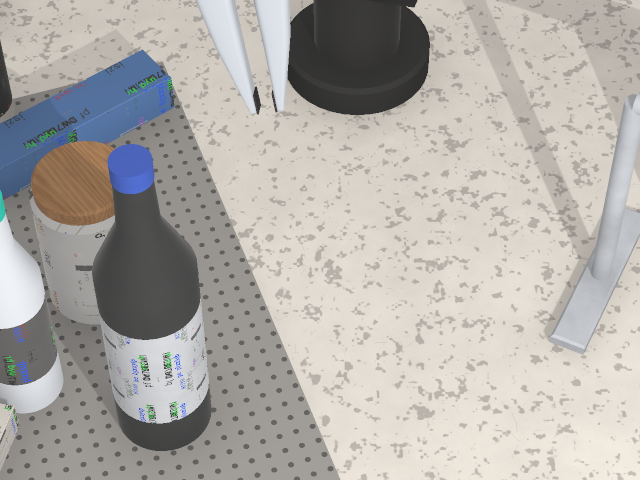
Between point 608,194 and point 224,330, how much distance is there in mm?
336

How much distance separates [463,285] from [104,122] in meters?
0.359

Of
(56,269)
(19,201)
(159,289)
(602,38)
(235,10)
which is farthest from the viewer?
(602,38)

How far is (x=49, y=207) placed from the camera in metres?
1.288

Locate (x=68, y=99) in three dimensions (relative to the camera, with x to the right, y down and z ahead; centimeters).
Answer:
(-22.8, -12.8, 150.5)

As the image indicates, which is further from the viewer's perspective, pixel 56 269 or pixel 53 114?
pixel 53 114

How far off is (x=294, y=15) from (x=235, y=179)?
0.728 ft

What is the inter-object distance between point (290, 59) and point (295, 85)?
0.084 ft

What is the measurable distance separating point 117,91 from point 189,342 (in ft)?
1.203

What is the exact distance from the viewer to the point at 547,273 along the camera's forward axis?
56.26 inches

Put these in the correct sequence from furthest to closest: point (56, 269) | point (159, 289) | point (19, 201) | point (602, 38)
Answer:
point (602, 38) > point (19, 201) > point (56, 269) > point (159, 289)

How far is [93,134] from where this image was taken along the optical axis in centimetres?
150.3

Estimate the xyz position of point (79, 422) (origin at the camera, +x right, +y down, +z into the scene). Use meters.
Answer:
(-0.193, 0.147, 1.332)

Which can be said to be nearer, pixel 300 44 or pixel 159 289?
pixel 159 289

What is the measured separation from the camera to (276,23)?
1.084 metres

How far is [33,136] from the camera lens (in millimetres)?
1476

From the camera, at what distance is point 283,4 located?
1076 mm

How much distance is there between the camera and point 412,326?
1.394 metres

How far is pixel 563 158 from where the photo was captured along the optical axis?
59.59 inches

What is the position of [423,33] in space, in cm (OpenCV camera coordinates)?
(9.8, -19.5, 156.8)

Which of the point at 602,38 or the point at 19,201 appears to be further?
the point at 602,38

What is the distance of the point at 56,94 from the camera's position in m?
1.509

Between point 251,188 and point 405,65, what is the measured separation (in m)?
0.189
